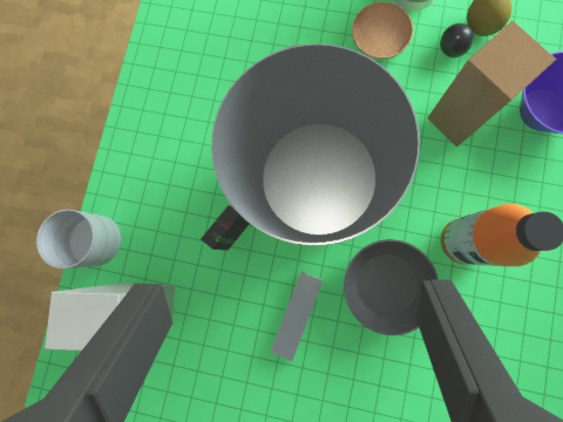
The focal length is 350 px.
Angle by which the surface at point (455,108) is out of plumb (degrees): 0
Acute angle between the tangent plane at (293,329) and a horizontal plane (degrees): 0
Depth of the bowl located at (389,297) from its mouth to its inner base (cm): 2.8
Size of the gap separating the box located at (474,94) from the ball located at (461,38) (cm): 3.6
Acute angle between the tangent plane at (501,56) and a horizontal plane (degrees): 0
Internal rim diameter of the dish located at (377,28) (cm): 7.4
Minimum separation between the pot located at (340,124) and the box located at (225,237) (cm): 1.4
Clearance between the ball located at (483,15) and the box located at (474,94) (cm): 6.7
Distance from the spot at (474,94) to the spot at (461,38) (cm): 12.4
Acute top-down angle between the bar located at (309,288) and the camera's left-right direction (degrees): 68
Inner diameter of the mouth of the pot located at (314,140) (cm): 17.5
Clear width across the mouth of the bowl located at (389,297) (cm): 10.0
